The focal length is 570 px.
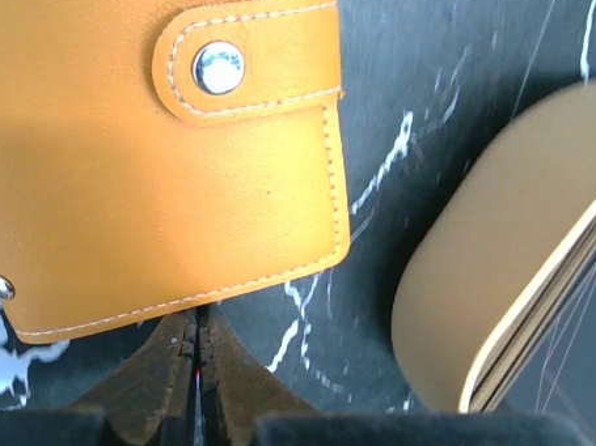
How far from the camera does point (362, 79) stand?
0.137 meters

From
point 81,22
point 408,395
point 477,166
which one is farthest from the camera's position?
point 408,395

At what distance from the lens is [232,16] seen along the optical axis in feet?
0.321

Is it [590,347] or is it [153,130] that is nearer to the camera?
[153,130]

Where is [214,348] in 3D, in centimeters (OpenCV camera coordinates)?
(-1.6, 2.4, 10.6)

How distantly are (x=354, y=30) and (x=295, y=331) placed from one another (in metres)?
0.079

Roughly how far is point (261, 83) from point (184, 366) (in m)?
0.053

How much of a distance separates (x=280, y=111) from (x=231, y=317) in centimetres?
6.4

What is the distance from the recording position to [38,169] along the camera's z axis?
3.85 inches

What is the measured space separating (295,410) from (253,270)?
47 millimetres

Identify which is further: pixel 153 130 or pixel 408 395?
pixel 408 395

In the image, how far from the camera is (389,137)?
0.145 metres

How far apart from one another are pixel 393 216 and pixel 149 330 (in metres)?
0.070

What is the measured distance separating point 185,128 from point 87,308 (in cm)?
4.3

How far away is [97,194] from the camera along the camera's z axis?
0.103 m

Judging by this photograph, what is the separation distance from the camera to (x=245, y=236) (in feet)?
0.386

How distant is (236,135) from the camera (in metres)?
0.108

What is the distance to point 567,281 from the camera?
142 mm

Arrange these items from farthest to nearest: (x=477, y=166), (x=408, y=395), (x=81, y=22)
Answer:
(x=408, y=395) > (x=477, y=166) > (x=81, y=22)

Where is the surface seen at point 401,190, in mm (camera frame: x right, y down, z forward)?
(26, -8, 151)

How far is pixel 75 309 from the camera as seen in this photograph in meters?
0.111

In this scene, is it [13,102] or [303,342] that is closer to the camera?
[13,102]

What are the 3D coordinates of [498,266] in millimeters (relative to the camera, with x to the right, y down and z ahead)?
(40, 9, 123)
